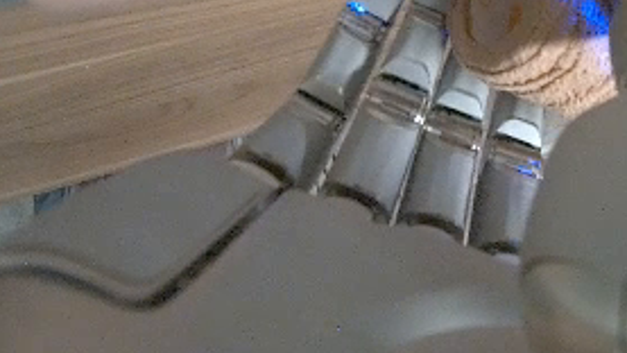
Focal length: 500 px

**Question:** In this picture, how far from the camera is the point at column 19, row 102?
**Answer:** 21 in

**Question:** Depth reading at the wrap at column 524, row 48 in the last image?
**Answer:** 4 in

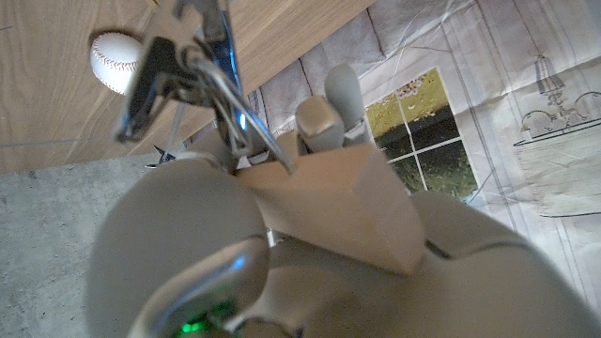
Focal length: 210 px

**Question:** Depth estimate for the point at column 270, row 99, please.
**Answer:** 25 in

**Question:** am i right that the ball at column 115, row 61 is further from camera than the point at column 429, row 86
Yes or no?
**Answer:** no

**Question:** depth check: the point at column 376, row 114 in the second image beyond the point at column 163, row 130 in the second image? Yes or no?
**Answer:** no

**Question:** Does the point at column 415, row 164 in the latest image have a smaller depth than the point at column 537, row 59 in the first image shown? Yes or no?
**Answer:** no

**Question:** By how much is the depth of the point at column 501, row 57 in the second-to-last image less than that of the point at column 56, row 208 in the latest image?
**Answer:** 21 in

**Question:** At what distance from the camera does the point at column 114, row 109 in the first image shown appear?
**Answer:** 22 in

